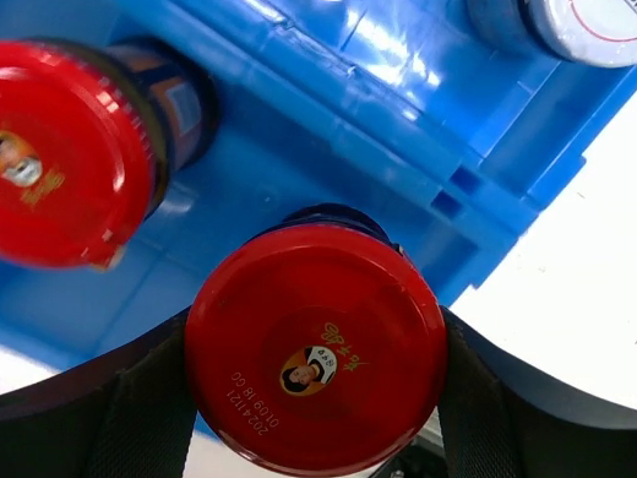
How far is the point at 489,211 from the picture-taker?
17.4 centimetres

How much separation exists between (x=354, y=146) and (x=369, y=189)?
0.120 metres

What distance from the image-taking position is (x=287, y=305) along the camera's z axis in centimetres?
11.8

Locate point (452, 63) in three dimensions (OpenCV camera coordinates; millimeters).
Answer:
(72, -93, 256)

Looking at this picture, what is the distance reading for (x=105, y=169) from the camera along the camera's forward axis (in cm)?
14.0

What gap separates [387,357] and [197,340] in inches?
1.87

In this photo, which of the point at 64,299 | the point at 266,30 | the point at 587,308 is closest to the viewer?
the point at 266,30

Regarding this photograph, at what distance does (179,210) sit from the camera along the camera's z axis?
0.290 meters

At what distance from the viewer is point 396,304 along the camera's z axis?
0.380 feet

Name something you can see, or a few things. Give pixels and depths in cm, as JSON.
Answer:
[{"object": "blue bin", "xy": [353, 121], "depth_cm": 16.1}, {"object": "red-capped bottle", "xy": [316, 330], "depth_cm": 11.9}]

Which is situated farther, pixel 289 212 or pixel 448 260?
pixel 289 212

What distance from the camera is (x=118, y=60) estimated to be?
0.515ft

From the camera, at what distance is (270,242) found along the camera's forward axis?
0.387ft

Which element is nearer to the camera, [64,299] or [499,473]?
[499,473]

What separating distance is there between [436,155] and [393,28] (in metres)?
0.116

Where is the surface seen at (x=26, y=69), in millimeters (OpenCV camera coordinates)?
(-78, -45, 132)

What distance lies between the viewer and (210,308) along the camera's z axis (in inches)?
4.65

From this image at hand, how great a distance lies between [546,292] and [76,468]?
0.307 meters
